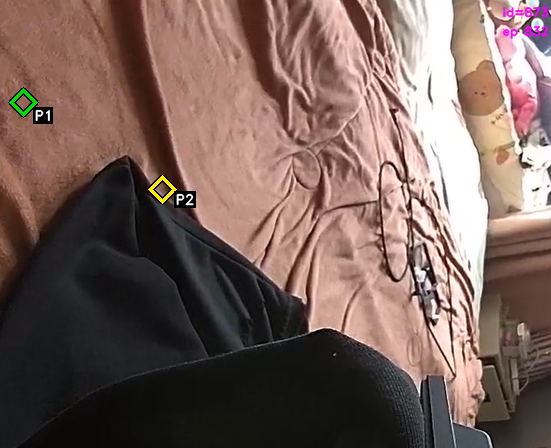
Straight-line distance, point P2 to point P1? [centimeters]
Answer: 14.0cm
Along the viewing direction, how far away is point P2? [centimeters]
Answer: 37.5cm
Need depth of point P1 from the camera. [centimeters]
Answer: 26.9cm
